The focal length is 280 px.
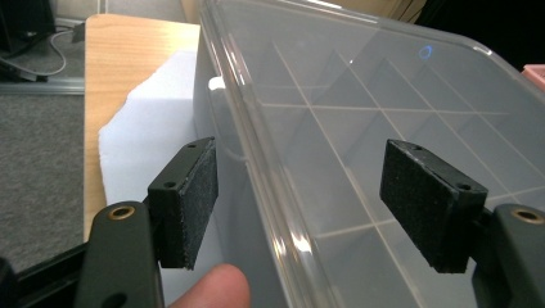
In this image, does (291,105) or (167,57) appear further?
(167,57)

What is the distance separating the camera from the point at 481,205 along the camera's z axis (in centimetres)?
7.0

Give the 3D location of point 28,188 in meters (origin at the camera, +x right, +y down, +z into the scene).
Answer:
(-0.680, 0.095, 0.772)

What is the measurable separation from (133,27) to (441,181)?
1.069 ft

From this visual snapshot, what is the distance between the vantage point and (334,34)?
0.756 feet

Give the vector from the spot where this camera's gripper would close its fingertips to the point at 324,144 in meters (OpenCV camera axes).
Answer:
(0.019, -0.013, 0.043)

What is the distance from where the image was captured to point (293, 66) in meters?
0.19

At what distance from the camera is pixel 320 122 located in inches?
6.77

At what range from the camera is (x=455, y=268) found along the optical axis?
0.239 ft

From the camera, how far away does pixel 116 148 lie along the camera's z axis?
178 millimetres

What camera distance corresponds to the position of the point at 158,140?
193mm

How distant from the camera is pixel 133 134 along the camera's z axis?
7.43 inches

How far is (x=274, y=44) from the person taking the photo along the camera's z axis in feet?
0.64

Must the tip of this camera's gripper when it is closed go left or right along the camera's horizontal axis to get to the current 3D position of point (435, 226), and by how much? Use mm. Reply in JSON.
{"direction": "right", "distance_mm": 34}

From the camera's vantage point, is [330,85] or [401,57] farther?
[401,57]

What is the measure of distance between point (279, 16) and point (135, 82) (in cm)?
13.7

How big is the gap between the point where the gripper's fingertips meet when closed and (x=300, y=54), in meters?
0.12

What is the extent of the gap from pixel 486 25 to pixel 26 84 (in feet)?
6.29

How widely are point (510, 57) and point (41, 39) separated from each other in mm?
2000

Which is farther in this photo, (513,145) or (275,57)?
(513,145)

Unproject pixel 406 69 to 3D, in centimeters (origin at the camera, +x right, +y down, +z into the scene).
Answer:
(11.8, -7.4, 24.5)

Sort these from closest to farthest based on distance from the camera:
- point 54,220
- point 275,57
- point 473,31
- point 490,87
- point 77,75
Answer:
point 275,57 < point 490,87 < point 54,220 < point 77,75 < point 473,31

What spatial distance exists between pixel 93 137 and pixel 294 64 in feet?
0.50

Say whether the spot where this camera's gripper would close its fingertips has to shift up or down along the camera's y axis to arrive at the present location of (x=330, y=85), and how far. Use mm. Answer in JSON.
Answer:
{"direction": "up", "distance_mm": 56}

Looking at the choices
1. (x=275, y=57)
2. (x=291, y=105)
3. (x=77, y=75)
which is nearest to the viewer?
(x=291, y=105)

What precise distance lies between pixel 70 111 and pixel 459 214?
3.907 ft

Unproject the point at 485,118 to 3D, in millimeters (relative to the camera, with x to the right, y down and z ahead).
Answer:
(183, -30, 238)
